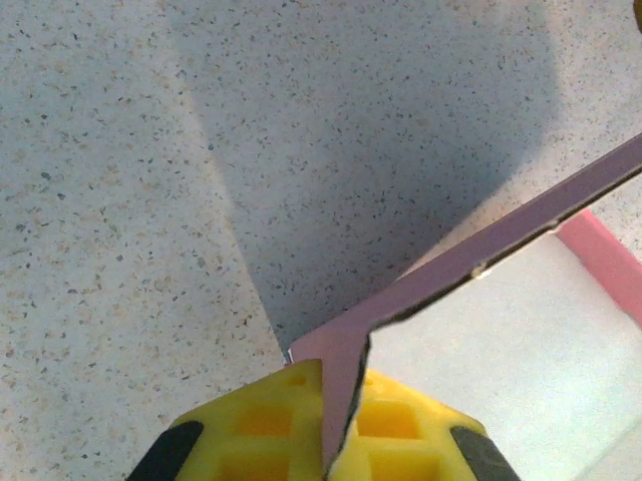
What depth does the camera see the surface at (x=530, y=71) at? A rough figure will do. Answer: approx. 0.29 metres
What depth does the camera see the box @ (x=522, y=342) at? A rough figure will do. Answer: approx. 0.25 metres
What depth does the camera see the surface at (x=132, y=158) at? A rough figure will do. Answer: approx. 0.20 metres
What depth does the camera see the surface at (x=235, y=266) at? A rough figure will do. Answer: approx. 0.21 metres
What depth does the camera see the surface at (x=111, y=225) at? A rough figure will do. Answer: approx. 0.19 metres
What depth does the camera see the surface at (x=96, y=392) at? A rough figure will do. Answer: approx. 0.18 metres
